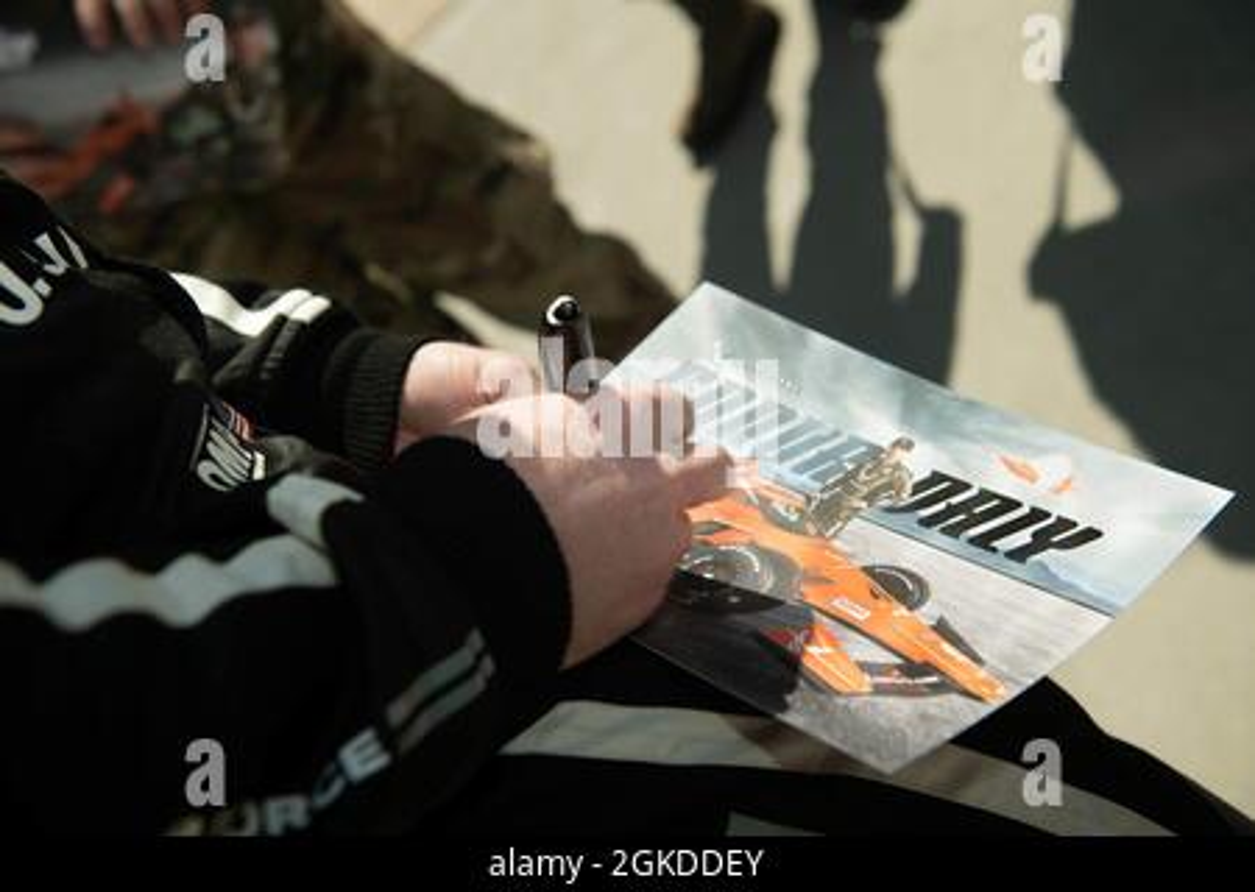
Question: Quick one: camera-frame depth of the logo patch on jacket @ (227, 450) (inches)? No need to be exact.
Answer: 40

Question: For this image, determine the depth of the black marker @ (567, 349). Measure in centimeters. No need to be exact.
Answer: 107

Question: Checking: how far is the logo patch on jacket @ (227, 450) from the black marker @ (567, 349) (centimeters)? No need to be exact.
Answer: 19

